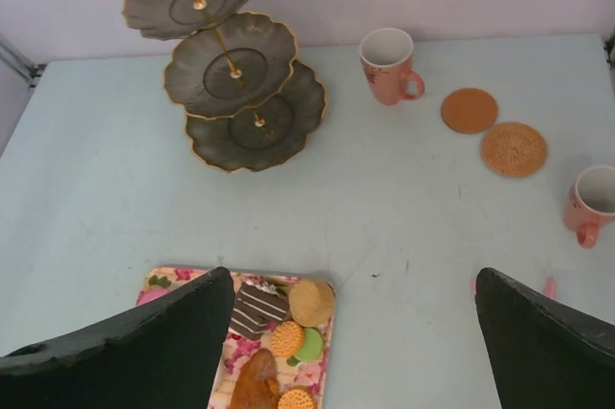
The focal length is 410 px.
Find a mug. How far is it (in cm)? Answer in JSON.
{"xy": [385, 46], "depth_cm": 64.3}
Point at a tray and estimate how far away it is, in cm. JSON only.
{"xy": [304, 375], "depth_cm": 53.8}
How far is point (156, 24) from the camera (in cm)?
49.3
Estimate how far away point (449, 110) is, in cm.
67.8
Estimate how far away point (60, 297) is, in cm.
63.6
